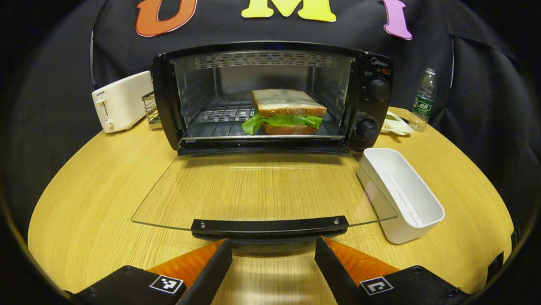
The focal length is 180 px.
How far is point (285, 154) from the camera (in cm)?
32.1
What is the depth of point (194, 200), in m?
0.225
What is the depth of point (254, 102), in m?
0.304
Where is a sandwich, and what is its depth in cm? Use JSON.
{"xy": [289, 113], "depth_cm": 26.1}
